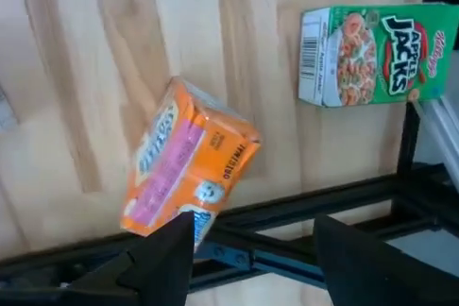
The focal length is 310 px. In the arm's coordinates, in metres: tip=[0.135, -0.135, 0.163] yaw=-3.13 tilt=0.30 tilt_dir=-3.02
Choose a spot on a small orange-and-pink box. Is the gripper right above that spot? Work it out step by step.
Small orange-and-pink box: at (190, 155)
Going straight down, the gripper lands at: (225, 188)
Offset right in the image ≈ -0.016 m
Offset up in the image ≈ 0.017 m
Image right, in the arm's axes = (cos(yaw), sin(yaw)) = (cos(-3.13), sin(-3.13)) = (-1.000, -0.012)
Image up, in the arm's axes = (-sin(yaw), cos(yaw)) = (0.012, -1.000)
Move = offset right · image right + offset up · image up = -0.016 · (-1.000, -0.012) + 0.017 · (0.012, -1.000) = (0.016, -0.017) m
Target = tip + move = (0.135, -0.135) + (0.016, -0.017) = (0.151, -0.152) m
Distance to move = √(0.016² + (-0.017)²) = 0.023 m
Lined up (within 0.02 m)? 0.023 ≥ 0.02, so no
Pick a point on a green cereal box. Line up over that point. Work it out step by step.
Green cereal box: at (375, 52)
Going straight down, the gripper lands at: (225, 188)
Offset right in the image ≈ 0.141 m
Offset up in the image ≈ 0.067 m
Image right, in the arm's axes = (cos(yaw), sin(yaw)) = (cos(-3.13), sin(-3.13)) = (-1.000, -0.012)
Image up, in the arm's axes = (-sin(yaw), cos(yaw)) = (0.012, -1.000)
Move = offset right · image right + offset up · image up = 0.141 · (-1.000, -0.012) + 0.067 · (0.012, -1.000) = (-0.140, -0.069) m
Target = tip + move = (0.135, -0.135) + (-0.140, -0.069) = (-0.005, -0.204) m
Distance to move = √((-0.140)² + (-0.069)²) = 0.156 m
Lined up before the move (within 0.02 m)? 0.156 ≥ 0.02, so no
